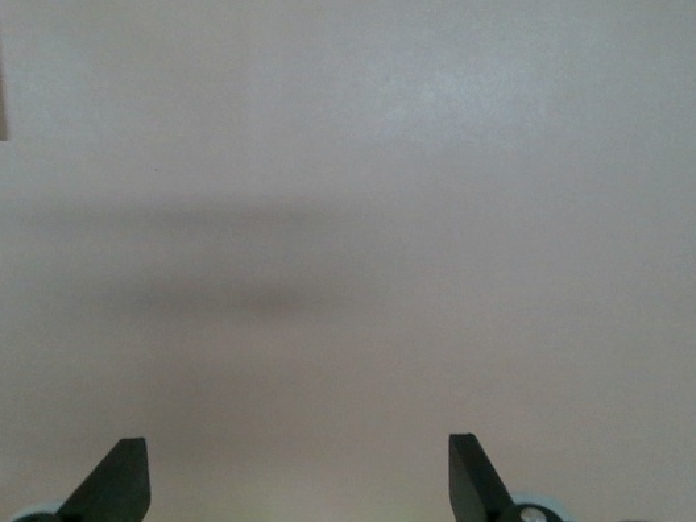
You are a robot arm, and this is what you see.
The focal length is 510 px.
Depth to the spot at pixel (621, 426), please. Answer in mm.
659mm
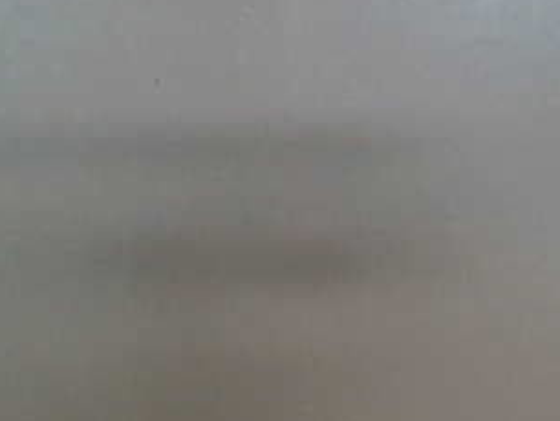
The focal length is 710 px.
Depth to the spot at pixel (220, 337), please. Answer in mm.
670mm
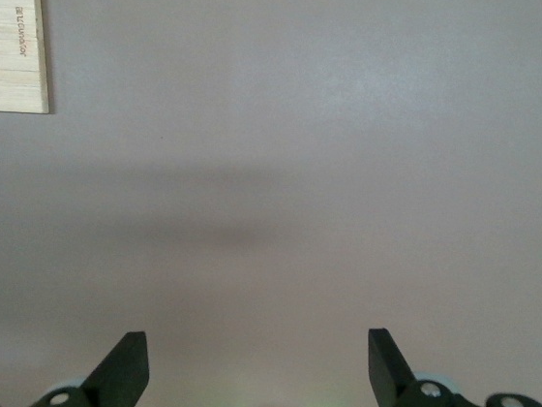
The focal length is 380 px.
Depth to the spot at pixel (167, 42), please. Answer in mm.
581mm
